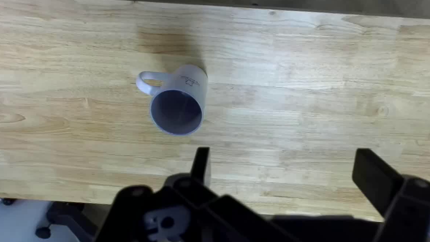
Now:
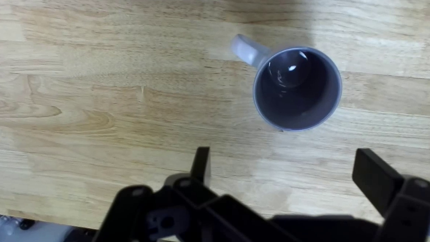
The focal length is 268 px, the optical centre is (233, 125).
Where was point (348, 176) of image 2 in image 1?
[245, 152]
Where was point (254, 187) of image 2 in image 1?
[182, 164]
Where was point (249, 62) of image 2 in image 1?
[148, 93]
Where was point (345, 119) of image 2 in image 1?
[236, 115]
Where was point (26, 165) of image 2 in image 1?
[2, 158]
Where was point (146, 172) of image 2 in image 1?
[100, 158]
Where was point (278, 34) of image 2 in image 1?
[179, 60]
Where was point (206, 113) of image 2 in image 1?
[138, 114]
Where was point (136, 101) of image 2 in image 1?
[83, 108]
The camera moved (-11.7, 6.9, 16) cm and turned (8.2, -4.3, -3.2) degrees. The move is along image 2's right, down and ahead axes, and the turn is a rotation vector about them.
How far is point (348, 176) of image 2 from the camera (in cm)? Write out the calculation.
Match in image 1: (245, 152)
Lens distortion: small
Corrected for the turn = (245, 152) rotated by (-8.2, 4.3, 3.2) degrees = (263, 193)
Parallax in x = 263 − 348 = -85 px
Pixels from centre = 263 − 233 = 30 px
Depth = (focal length × move right − pixels from centre × move ahead) ÷ parallax = (268 × (-11.7) − 30 × 16) ÷ (-85) = (-3135.6 − 480) ÷ (-85) = -3615.6 ÷ (-85) = 42.5 cm
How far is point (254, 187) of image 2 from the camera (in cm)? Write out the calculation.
Match in image 1: (182, 164)
Lens distortion: small
Corrected for the turn = (182, 164) rotated by (-8.2, 4.3, 3.2) degrees = (198, 201)
Parallax in x = 198 − 254 = -56 px
Pixels from centre = 198 − 233 = -35 px
Depth = (focal length × move right − pixels from centre × move ahead) ÷ parallax = (268 × (-11.7) − (-35) × 16) ÷ (-56) = (-3135.6 − (-560)) ÷ (-56) = -2575.6 ÷ (-56) = 46.0 cm
